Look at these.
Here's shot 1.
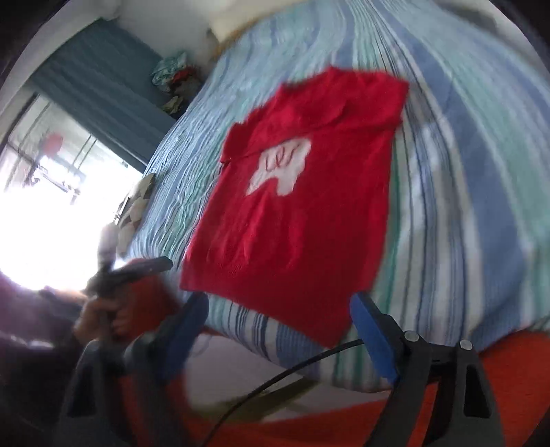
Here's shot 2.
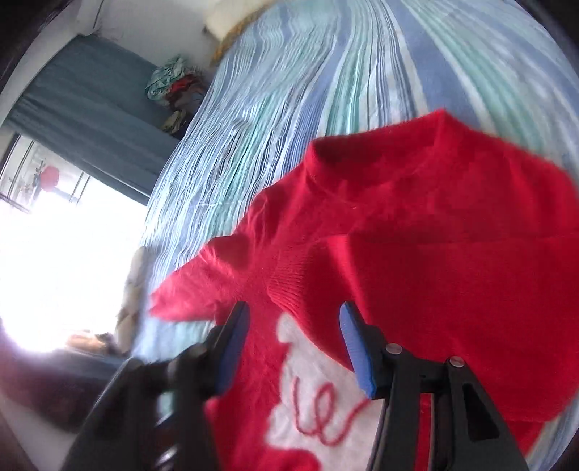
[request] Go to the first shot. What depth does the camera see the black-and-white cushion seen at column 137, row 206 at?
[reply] 0.740m
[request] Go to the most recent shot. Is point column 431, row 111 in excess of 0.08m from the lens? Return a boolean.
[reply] true
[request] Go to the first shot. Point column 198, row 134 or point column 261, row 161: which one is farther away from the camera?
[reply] point column 198, row 134
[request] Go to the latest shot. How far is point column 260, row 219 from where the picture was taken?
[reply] 0.247m
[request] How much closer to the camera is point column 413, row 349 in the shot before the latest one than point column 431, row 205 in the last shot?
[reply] 0.068m
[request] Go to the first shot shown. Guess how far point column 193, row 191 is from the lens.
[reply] 0.500m
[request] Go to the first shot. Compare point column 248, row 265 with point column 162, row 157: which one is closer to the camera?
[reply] point column 248, row 265
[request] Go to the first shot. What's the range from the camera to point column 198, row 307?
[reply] 0.104m
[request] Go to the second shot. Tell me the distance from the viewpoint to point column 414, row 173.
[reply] 0.144m
